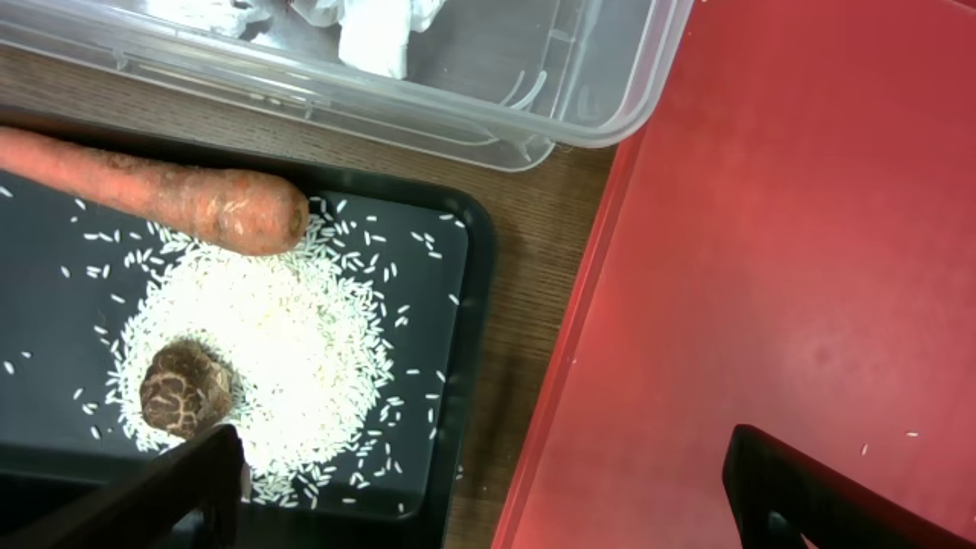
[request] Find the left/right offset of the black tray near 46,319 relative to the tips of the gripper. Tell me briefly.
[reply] 209 mm left.
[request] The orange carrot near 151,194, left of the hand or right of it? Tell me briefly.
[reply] Left!
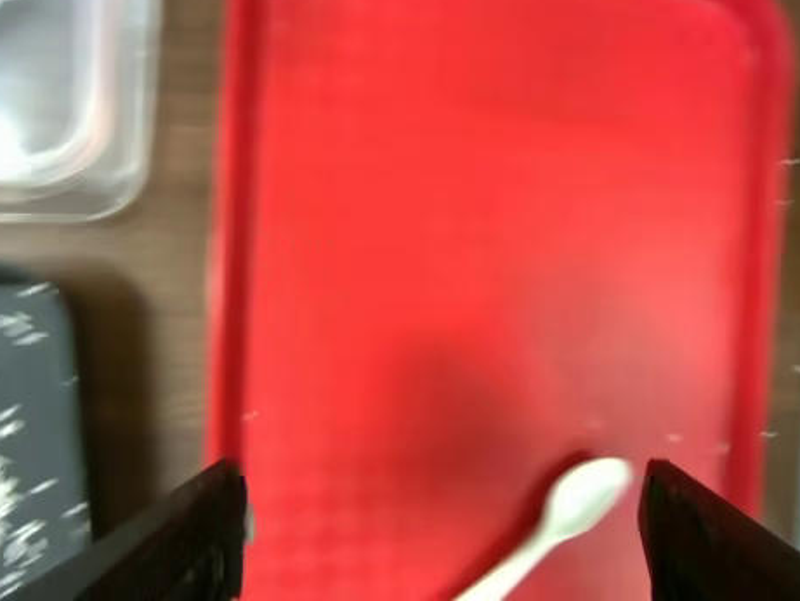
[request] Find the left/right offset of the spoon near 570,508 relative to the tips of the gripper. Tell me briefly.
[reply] 63 mm right.
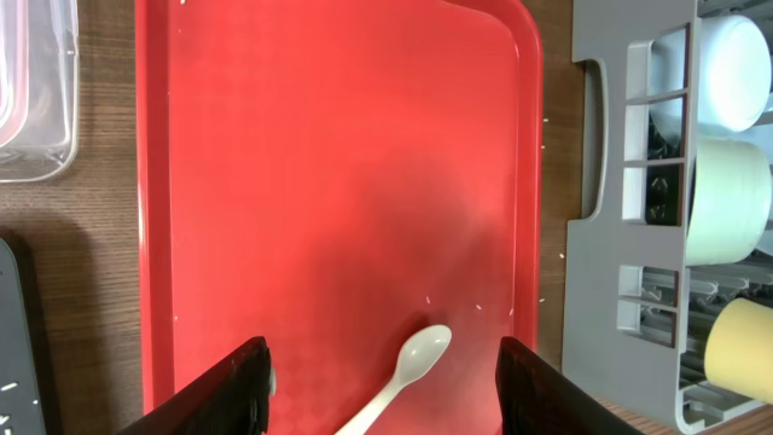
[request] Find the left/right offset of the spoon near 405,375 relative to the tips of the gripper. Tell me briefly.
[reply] 14 mm right.
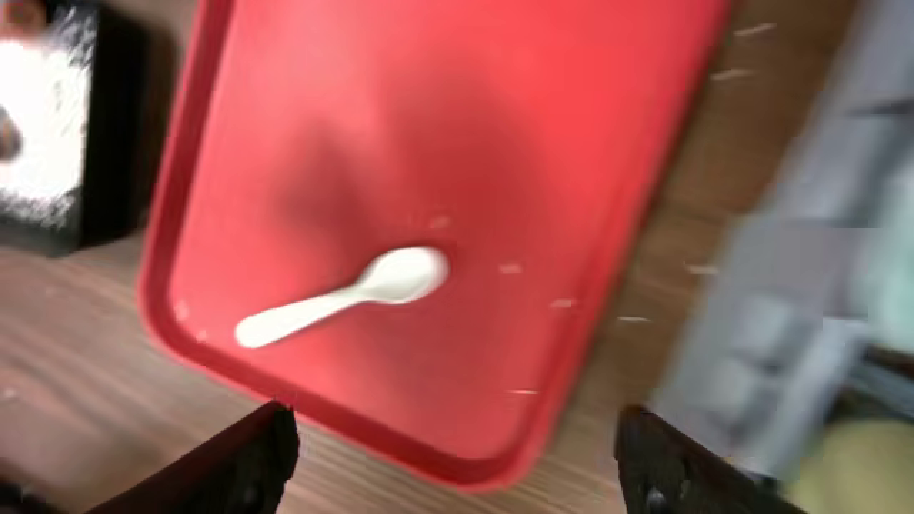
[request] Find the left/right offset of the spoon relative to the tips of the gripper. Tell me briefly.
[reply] 70 mm left.
